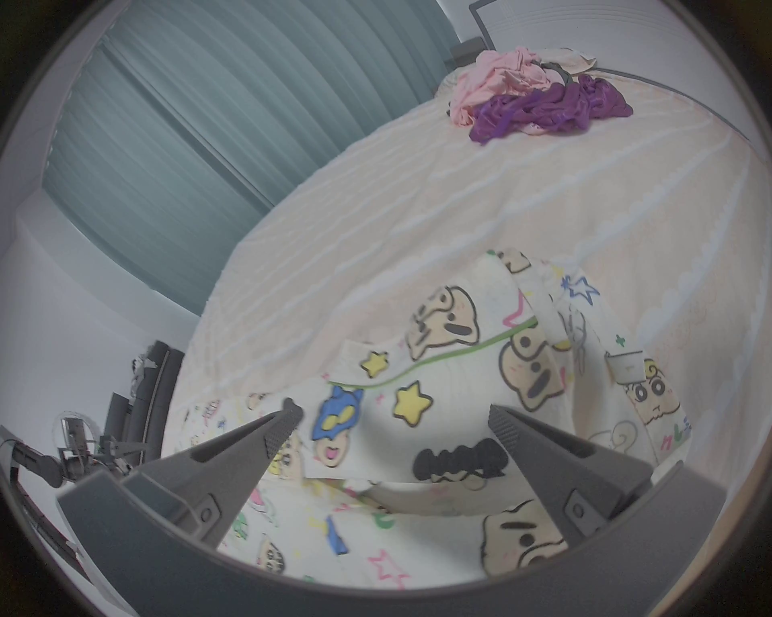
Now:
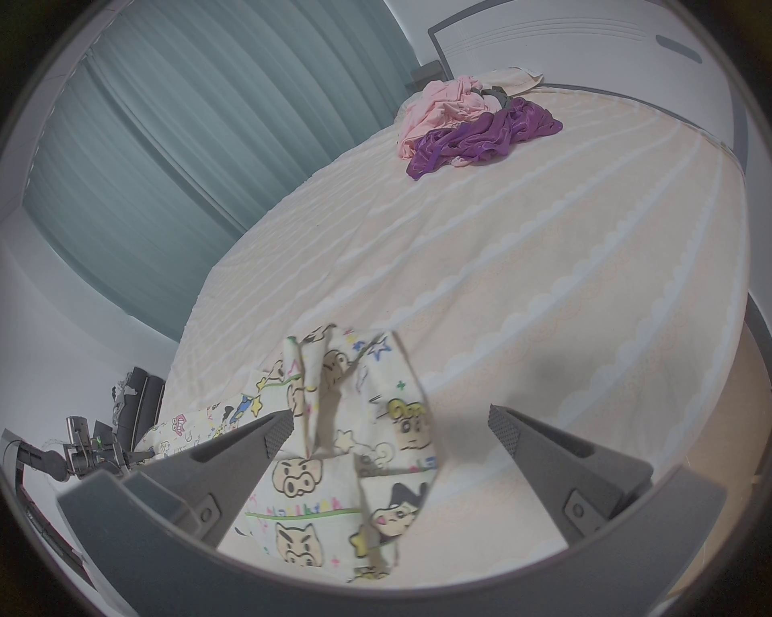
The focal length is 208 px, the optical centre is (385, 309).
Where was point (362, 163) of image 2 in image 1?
[407, 133]
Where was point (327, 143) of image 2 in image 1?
[362, 118]
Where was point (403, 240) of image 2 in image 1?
[485, 205]
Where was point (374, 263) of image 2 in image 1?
[449, 231]
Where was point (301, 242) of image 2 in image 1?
[341, 211]
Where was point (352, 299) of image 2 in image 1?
[422, 274]
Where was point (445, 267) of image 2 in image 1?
[553, 242]
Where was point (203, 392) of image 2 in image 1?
[219, 377]
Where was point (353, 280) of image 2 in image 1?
[421, 250]
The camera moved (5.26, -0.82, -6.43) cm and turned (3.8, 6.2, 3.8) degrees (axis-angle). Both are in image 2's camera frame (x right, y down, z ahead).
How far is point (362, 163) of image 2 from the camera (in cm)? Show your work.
In image 1: (407, 133)
Lens distortion: too large to triangulate
Depth ≈ 63.2 cm
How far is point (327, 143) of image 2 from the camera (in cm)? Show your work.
In image 1: (362, 118)
Lens distortion: too large to triangulate
Depth ≈ 113.7 cm
